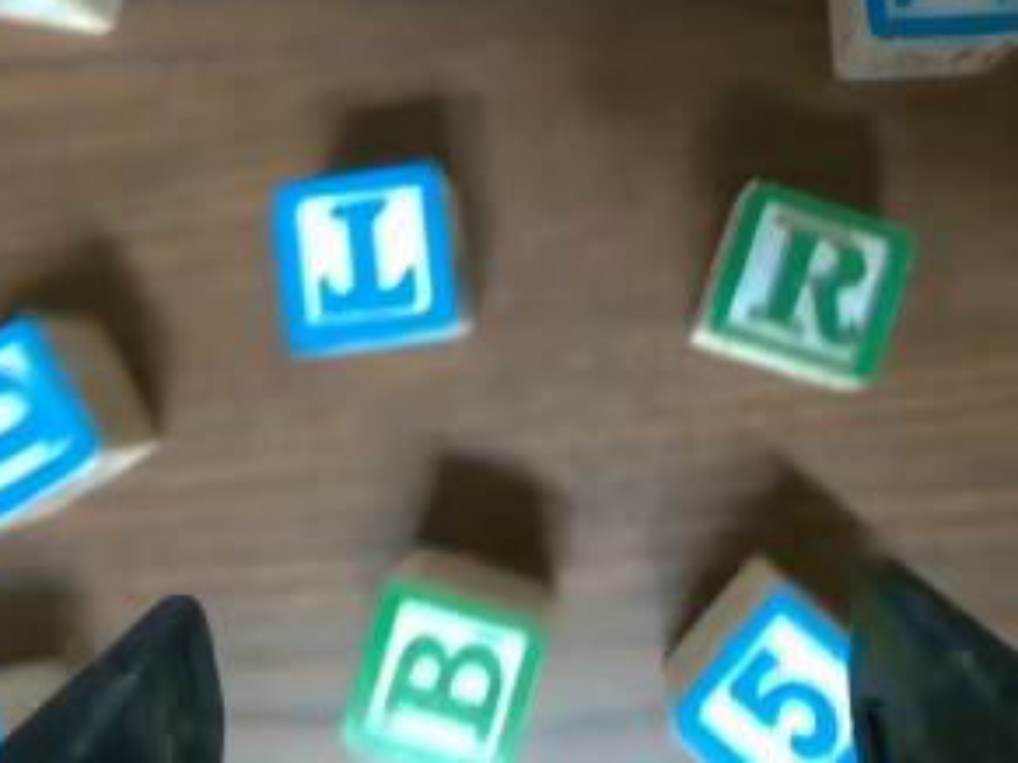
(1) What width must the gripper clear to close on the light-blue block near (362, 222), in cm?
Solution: 3.2 cm
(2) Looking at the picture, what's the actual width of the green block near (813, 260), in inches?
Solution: 1.2 in
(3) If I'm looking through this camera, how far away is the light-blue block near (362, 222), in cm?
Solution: 20.2 cm
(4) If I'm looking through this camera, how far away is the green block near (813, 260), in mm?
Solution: 195 mm
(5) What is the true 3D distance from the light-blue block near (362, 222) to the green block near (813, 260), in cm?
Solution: 7.9 cm
